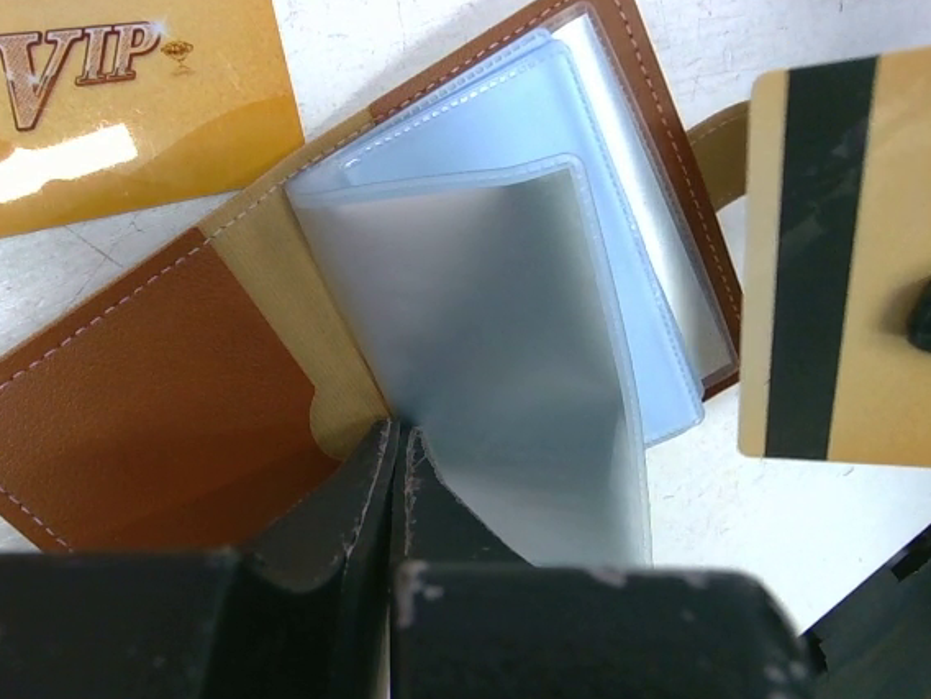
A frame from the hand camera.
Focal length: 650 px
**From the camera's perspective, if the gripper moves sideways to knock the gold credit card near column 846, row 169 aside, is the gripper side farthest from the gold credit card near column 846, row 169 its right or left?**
Left

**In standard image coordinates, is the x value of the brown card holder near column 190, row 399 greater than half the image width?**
No

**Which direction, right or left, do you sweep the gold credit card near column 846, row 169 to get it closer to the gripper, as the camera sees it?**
Left

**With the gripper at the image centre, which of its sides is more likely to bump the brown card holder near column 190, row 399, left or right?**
Left

